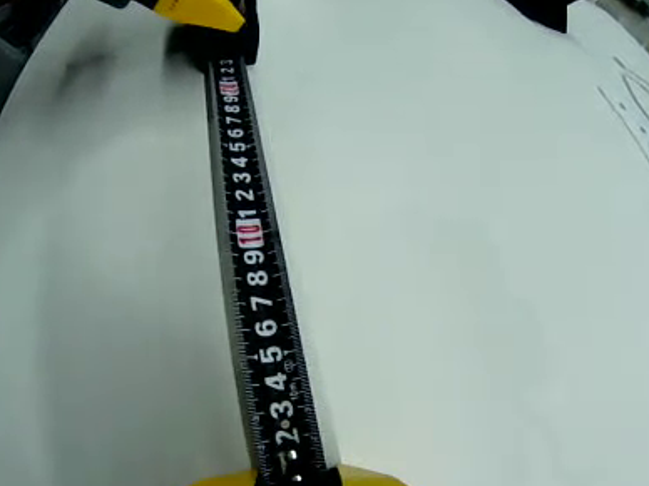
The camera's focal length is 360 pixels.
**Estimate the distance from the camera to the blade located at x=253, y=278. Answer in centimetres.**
13.0

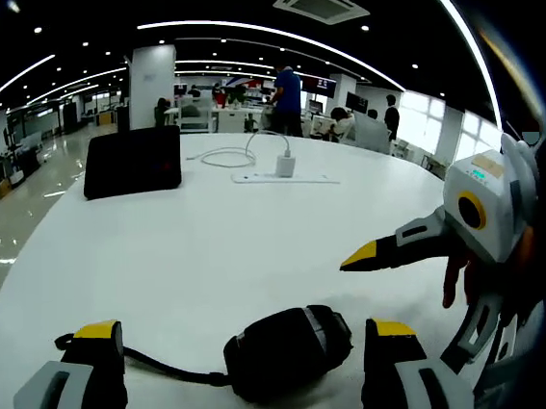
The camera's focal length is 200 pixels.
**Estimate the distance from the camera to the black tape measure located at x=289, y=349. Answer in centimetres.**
9.0

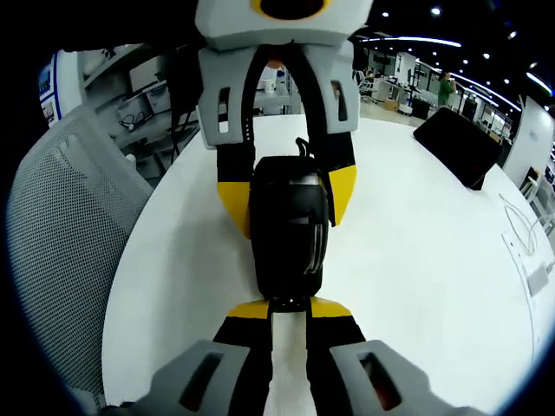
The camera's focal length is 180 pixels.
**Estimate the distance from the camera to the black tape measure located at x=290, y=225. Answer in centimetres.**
9.3

